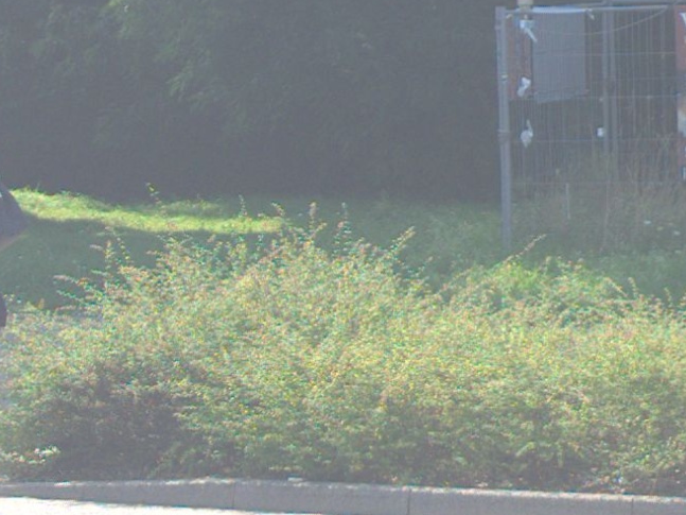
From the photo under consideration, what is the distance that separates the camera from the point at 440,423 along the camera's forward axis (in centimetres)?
1538

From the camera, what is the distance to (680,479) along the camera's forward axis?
48.2 feet

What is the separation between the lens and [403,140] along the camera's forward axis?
34.1m

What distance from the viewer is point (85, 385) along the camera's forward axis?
16.0 metres

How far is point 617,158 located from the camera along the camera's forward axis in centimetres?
2782

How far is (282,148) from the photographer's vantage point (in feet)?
134

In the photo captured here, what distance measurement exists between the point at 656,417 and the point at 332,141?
2256 centimetres

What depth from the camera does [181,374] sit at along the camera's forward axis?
52.5 ft

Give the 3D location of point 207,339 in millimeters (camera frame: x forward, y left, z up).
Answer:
(16102, 602, -357)

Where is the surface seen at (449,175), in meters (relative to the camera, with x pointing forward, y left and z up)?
(33.85, -0.99, 0.76)

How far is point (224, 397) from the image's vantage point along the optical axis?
618 inches

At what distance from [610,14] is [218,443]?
12428 millimetres

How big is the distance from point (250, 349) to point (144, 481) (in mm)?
747

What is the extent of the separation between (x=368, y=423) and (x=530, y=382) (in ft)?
2.35

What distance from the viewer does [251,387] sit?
15.8m

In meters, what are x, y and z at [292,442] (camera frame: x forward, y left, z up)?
(15.48, 0.22, -0.78)

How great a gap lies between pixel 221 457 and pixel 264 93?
19.1 metres
